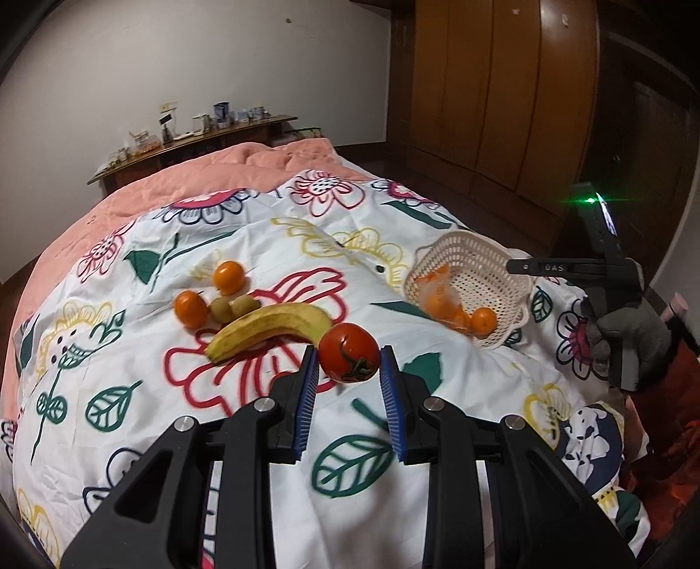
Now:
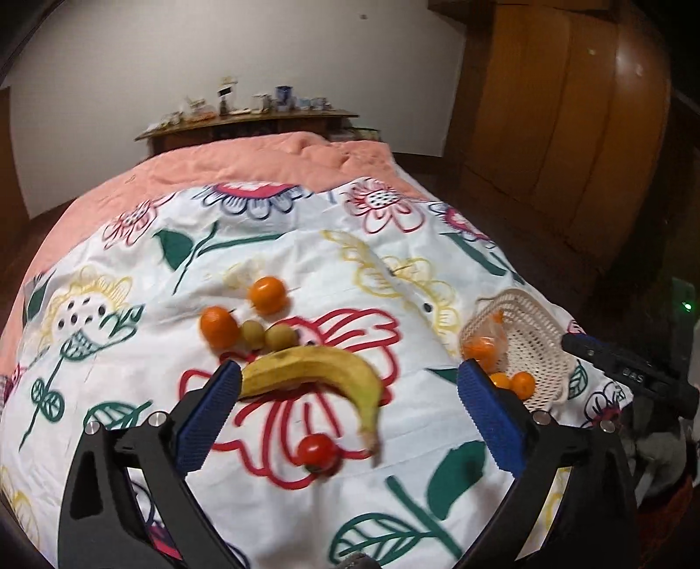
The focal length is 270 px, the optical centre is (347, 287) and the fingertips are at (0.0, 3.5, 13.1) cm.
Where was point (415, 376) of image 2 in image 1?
[362, 311]
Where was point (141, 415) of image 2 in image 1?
[135, 393]
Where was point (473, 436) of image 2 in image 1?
[425, 349]
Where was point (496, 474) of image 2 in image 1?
[455, 379]
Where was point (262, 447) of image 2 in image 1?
[240, 398]
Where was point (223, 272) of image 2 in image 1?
[188, 268]
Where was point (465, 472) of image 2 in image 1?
[424, 381]
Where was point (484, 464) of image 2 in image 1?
[441, 372]
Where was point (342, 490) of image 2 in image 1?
[314, 421]
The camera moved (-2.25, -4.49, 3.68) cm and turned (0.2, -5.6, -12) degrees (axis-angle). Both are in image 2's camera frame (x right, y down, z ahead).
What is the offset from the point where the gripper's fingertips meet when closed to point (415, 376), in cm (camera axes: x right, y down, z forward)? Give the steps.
Match in image 1: (362, 311)
Lens distortion: too large to triangulate
Estimated depth ≈ 20.6 cm
Right of the camera ≈ 5.5 cm
Down from the camera ≈ 7.3 cm
Offset = (right, down, depth) − fingertips = (5.5, 7.3, 20.6) − (0.0, 3.5, 13.1) = (5.5, 3.8, 7.5) cm
Between the fingers? no
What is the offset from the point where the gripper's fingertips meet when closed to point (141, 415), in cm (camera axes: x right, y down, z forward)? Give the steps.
Match in image 1: (135, 393)
Lens distortion: too large to triangulate
Estimated depth ≈ 14.2 cm
Right of the camera ≈ -15.6 cm
Down from the camera ≈ 9.7 cm
Offset = (right, down, depth) − fingertips = (-15.6, 9.7, 14.2) − (0.0, 3.5, 13.1) = (-15.6, 6.2, 1.1) cm
Between the fingers? no
